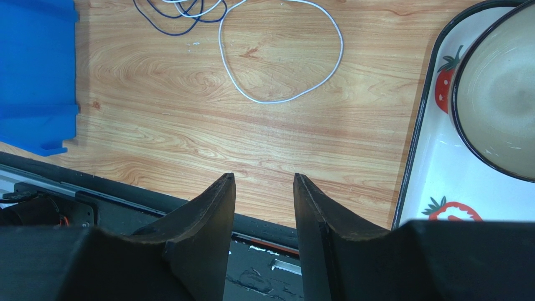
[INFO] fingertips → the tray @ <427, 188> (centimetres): 20.8
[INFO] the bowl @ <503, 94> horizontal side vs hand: right
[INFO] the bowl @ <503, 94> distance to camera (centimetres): 22.9
